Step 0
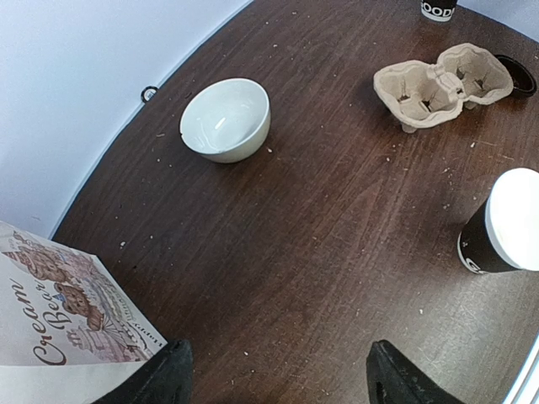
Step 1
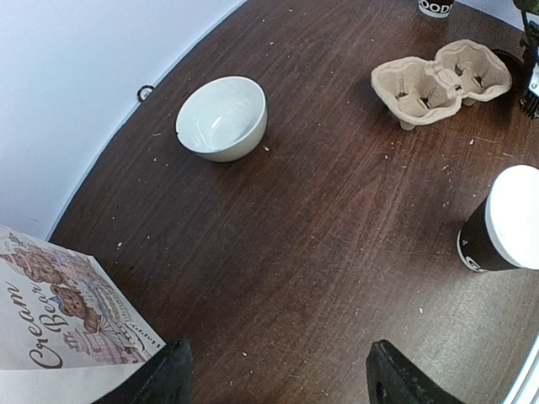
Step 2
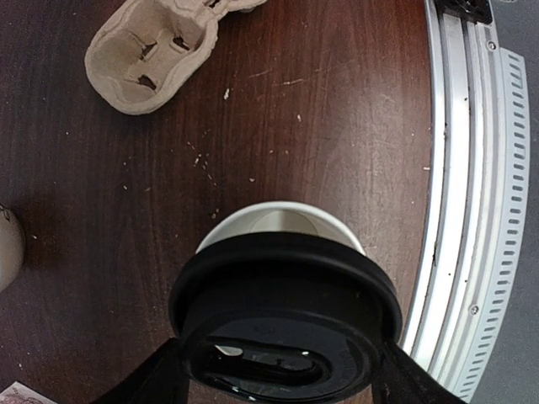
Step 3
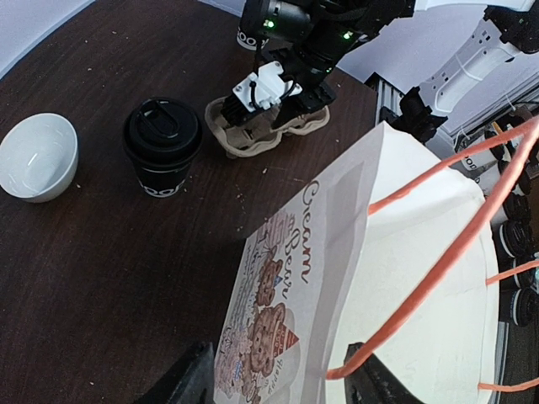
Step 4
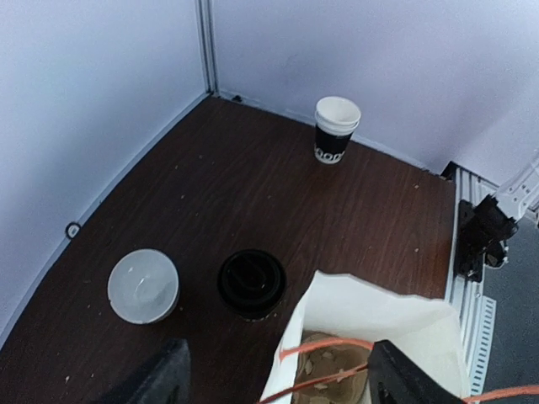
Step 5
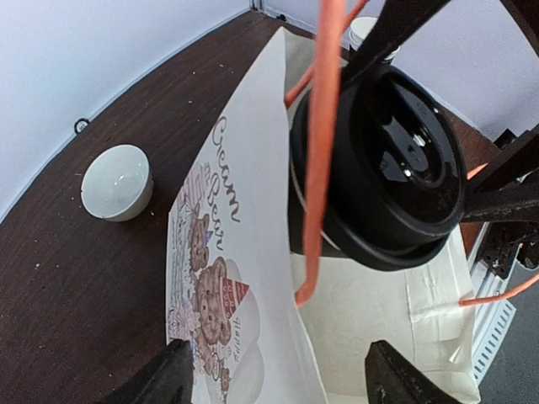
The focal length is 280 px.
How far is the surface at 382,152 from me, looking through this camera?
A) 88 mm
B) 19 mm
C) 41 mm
A
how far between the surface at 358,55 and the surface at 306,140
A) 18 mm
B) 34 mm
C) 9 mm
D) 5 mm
B
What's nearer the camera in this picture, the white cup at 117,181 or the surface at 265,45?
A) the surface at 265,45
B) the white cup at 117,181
B
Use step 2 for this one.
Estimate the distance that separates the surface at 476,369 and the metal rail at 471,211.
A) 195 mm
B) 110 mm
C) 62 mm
A
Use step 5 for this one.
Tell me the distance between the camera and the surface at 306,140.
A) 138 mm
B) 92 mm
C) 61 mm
B
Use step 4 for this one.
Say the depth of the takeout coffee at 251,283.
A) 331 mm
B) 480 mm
A
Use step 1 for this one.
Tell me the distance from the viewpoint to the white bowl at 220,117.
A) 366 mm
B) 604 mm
A
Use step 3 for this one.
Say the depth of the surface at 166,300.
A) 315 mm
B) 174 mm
A
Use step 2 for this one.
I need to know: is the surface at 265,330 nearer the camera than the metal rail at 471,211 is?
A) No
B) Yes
B
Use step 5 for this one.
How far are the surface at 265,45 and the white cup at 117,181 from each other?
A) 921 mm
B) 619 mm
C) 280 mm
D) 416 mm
D
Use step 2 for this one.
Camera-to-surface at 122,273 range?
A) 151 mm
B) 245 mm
B
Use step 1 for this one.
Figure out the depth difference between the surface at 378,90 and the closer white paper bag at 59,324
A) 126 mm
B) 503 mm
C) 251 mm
A
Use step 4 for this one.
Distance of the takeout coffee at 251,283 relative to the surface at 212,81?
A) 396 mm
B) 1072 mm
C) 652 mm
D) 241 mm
C
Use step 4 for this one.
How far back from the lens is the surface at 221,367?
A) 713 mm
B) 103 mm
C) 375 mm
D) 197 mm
C
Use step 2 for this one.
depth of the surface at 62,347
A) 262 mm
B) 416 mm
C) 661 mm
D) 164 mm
A
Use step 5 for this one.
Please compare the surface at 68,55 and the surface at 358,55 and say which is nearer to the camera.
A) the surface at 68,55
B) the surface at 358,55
B
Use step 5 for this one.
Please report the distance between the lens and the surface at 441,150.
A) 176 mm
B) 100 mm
B
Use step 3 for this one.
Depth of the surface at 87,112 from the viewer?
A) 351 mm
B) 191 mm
A
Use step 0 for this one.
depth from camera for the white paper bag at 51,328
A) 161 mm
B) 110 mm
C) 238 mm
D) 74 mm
A
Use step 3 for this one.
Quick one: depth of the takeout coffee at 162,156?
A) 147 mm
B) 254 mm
B
